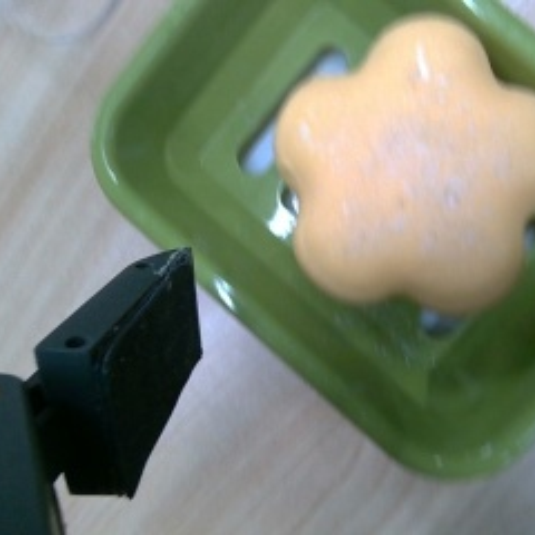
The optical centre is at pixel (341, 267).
Camera-frame coordinates of the orange flower-shaped soap (x right, y down, z forward), in millimeters?
Answer:
(16, -23, 93)
